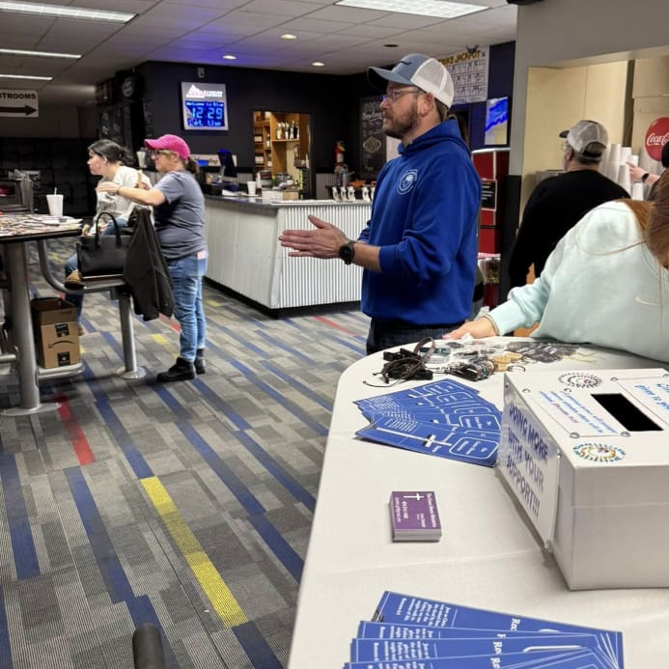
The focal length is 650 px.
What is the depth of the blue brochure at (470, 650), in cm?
70.8
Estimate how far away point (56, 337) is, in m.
3.684
